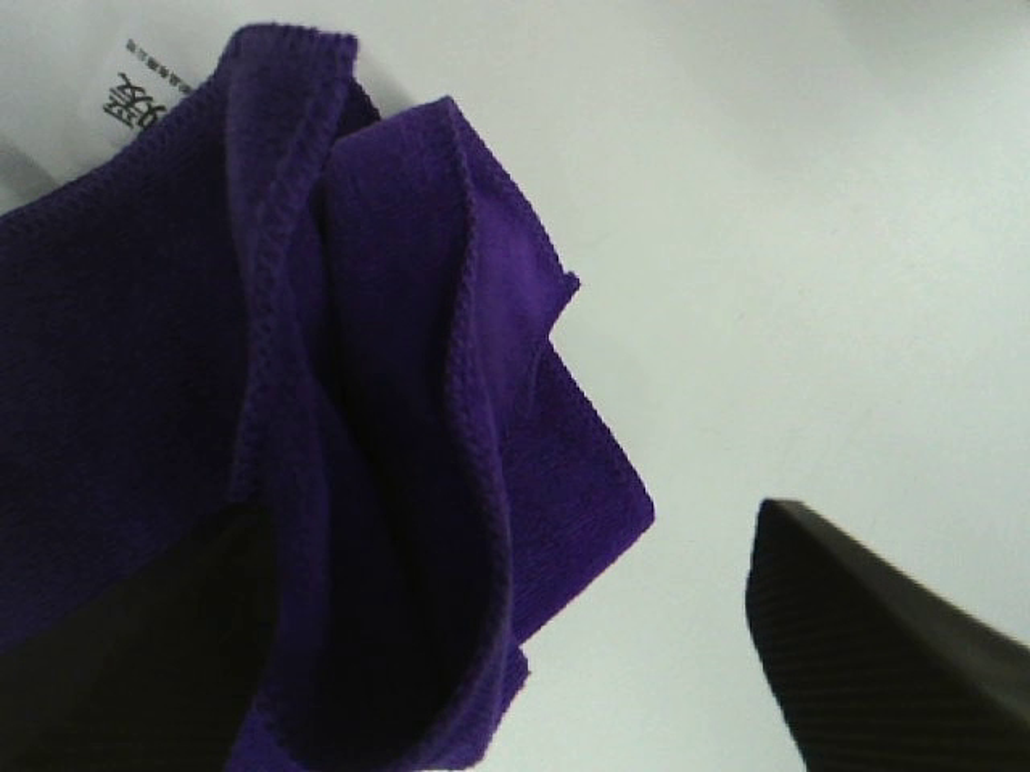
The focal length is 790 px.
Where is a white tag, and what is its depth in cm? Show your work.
Pixel: (127, 102)
Opposite edges: (79, 136), (170, 45)
Size in pixels = √((170 − 79)² + (136 − 45)²) = 129 px
Real size ≈ 2.9 cm
Distance = focal length × real size ÷ size in pixels = 790 × 2.9 ÷ 129 = 17.8 cm
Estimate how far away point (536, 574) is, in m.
0.197
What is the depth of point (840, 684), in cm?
9.4
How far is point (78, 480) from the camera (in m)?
0.159
